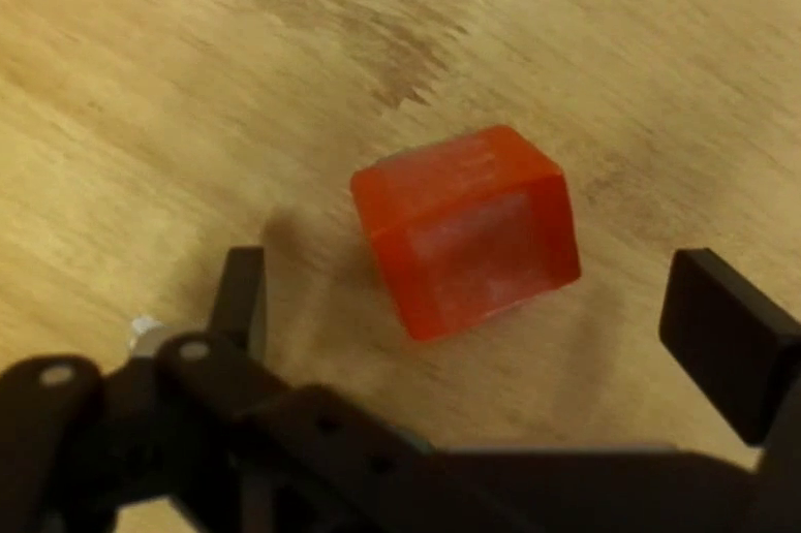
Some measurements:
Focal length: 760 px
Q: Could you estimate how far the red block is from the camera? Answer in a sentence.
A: Seen from the camera, the red block lies at a depth of 14.8 centimetres.
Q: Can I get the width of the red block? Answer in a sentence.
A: The red block measures 4.0 centimetres across.
